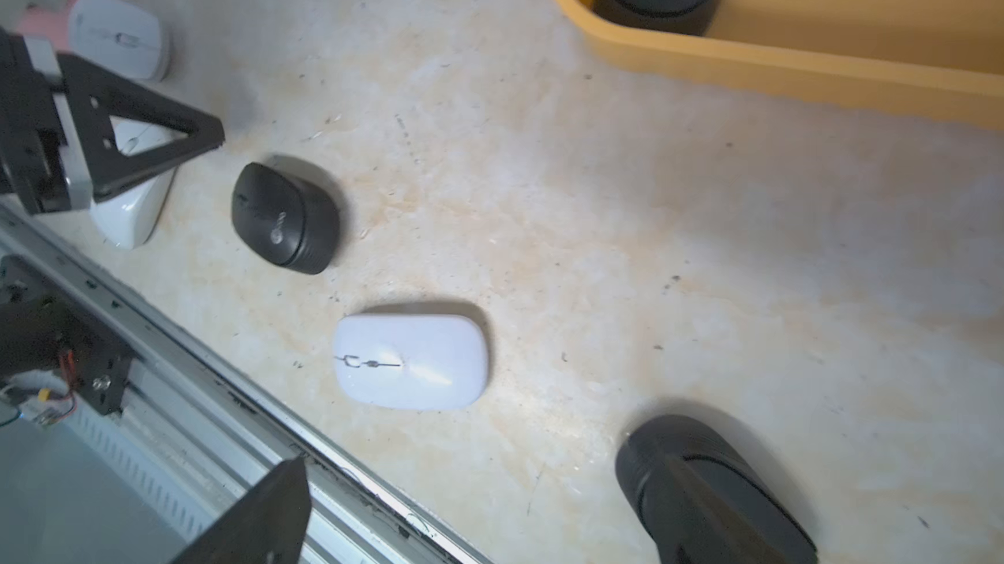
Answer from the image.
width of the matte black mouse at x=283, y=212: 5.5 cm
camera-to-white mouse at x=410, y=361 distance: 23.6 cm
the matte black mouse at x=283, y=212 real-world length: 7.8 cm
